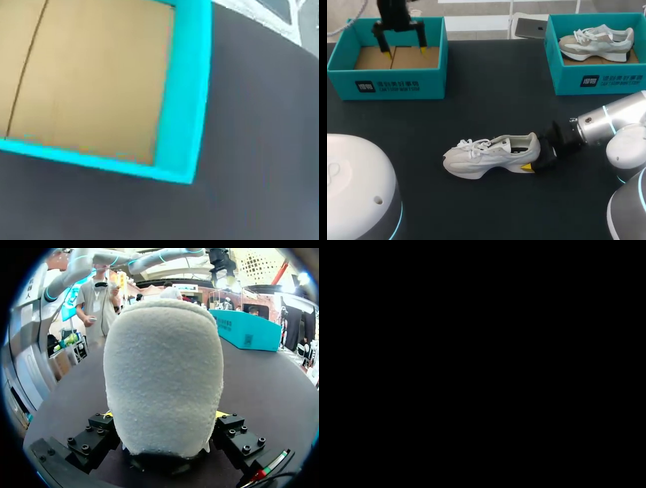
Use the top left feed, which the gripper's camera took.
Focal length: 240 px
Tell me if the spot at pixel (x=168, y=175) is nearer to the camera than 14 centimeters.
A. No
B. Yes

A.

